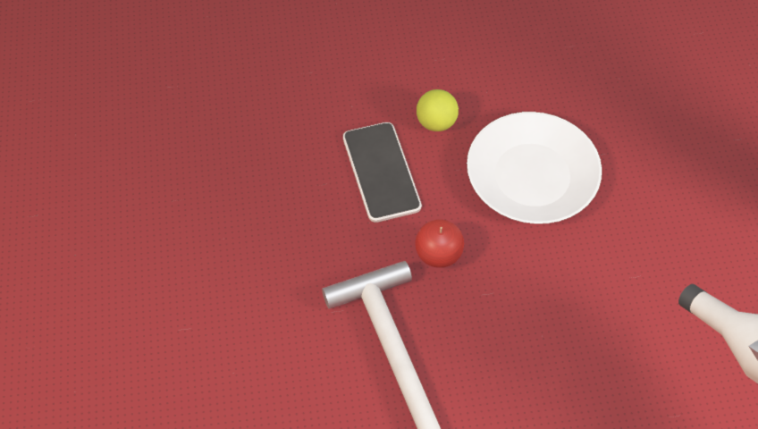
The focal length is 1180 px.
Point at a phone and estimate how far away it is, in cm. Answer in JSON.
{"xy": [382, 172], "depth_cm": 156.9}
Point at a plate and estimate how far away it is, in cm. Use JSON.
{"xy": [534, 167], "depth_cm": 157.9}
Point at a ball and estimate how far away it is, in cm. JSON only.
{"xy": [437, 110], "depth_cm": 157.0}
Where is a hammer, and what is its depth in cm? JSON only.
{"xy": [387, 332], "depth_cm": 142.7}
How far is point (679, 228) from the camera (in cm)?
153.5
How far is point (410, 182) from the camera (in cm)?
156.0
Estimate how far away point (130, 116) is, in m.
1.625
